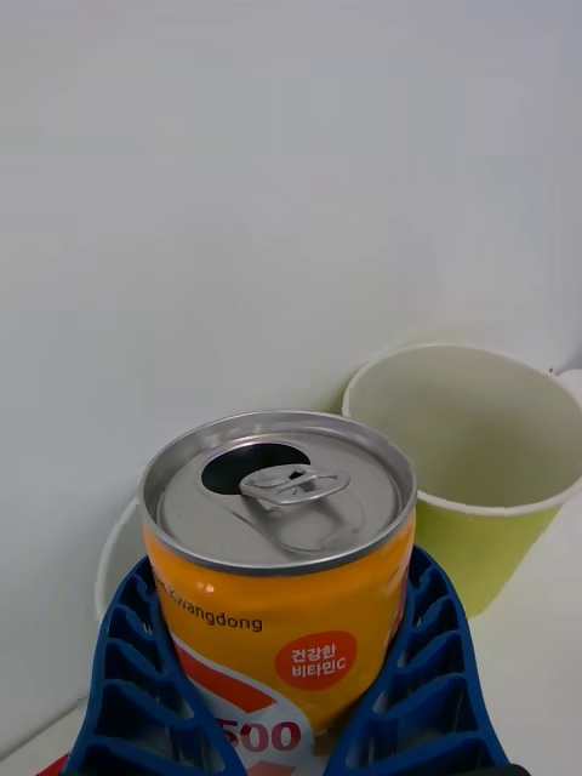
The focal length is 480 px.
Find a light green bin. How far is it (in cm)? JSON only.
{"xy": [479, 472], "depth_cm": 51.0}
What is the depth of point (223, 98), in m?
0.28
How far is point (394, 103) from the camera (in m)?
0.34
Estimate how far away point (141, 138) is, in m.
0.26
